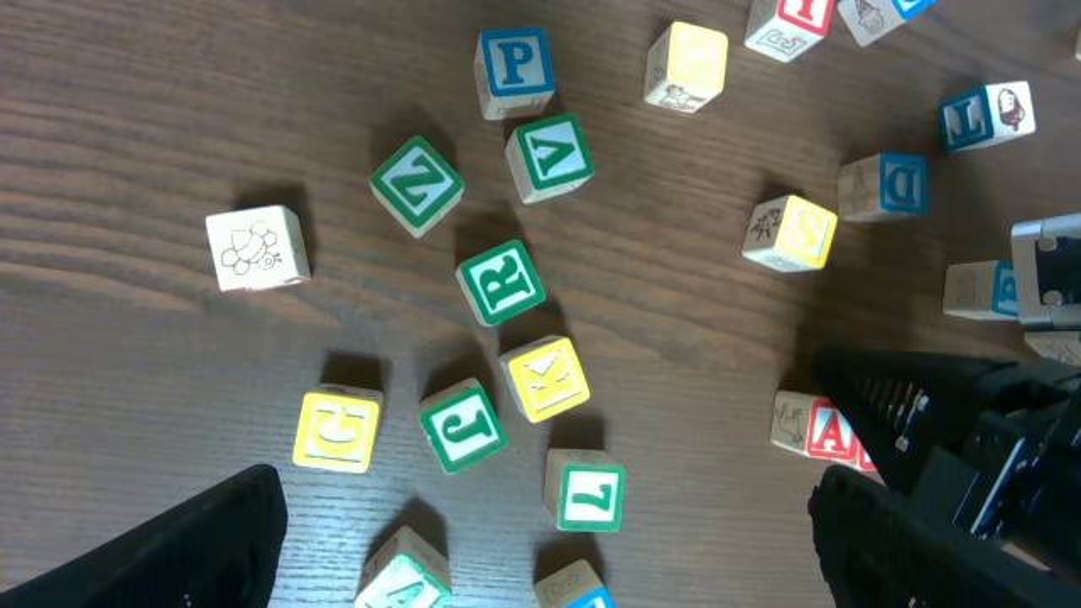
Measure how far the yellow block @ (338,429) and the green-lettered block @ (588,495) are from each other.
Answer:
~112 mm
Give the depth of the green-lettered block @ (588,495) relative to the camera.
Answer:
~247 mm
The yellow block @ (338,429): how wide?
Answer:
~32 mm
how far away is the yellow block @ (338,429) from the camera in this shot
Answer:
~224 mm
